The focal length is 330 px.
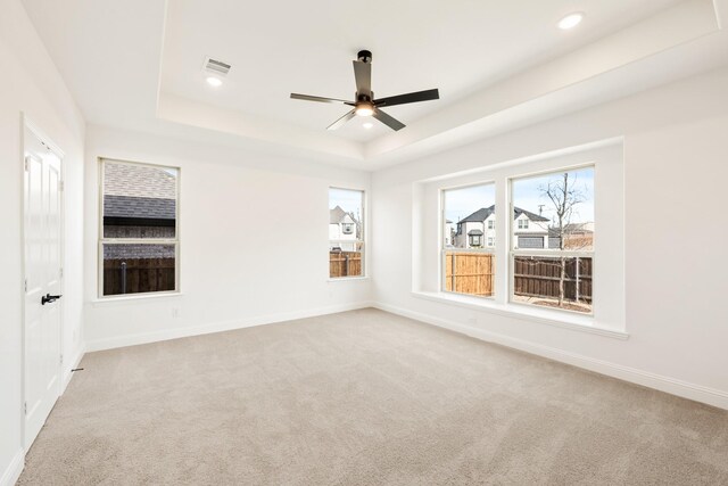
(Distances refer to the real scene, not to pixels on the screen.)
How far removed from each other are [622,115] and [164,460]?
4.66 meters

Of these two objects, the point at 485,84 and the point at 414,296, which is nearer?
the point at 485,84

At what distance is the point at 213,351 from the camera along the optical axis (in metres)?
4.02

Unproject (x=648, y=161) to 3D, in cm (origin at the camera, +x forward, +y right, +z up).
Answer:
(305, 261, 75)

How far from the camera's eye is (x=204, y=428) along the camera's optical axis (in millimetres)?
2373

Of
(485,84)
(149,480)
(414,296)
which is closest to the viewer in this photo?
(149,480)

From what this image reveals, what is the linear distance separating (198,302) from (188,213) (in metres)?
1.26

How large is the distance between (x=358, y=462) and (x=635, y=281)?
3.00 metres

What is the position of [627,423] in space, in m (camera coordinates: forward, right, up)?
(2.44, 1.93, -1.33)

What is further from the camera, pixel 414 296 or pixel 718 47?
pixel 414 296

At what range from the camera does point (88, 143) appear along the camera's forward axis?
3971mm

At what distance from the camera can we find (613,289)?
3.51 metres

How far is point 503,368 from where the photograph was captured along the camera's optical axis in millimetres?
3494

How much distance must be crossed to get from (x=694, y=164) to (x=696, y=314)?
127 cm

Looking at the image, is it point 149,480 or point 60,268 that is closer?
point 149,480

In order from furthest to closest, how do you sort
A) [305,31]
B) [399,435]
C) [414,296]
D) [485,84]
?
[414,296] > [485,84] > [305,31] > [399,435]

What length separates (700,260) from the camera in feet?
9.16

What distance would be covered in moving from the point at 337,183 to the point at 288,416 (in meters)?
4.29

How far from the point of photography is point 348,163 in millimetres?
5855

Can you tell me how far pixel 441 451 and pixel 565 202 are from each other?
324cm

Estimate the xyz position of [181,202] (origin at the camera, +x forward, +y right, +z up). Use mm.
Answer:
(4566, -2509, 563)

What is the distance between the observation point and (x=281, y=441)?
2.23 m

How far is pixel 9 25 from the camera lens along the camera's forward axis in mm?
1843
